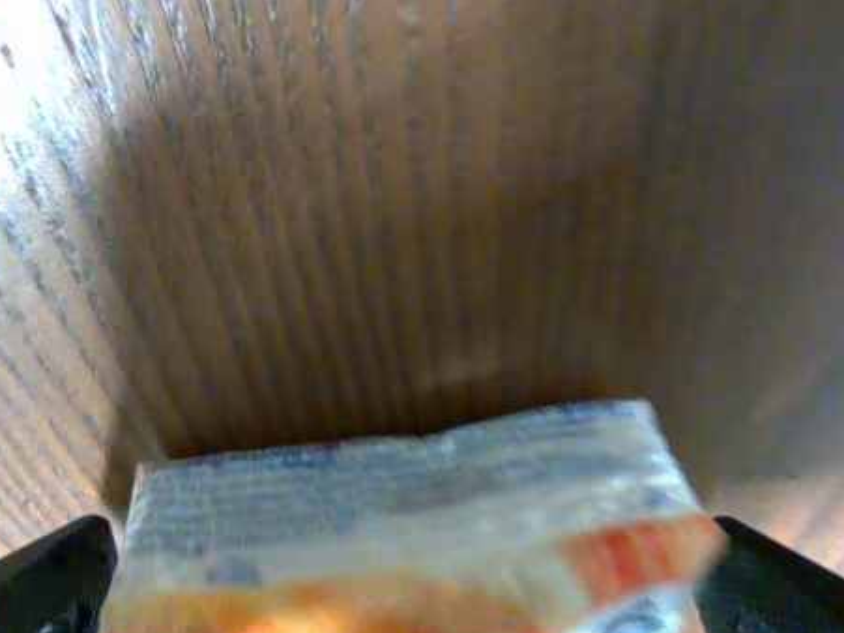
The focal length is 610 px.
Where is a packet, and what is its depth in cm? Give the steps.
Location: (498, 545)
Opposite edges: (126, 535), (719, 535)
Apparent size = 719 − 126 = 593 px
True size ≈ 7.4 cm
Depth = focal length × true size ÷ apparent size = 610 × 7.4 ÷ 593 = 7.6 cm
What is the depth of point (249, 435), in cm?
8.8
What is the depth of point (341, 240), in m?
0.068
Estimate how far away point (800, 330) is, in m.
0.084
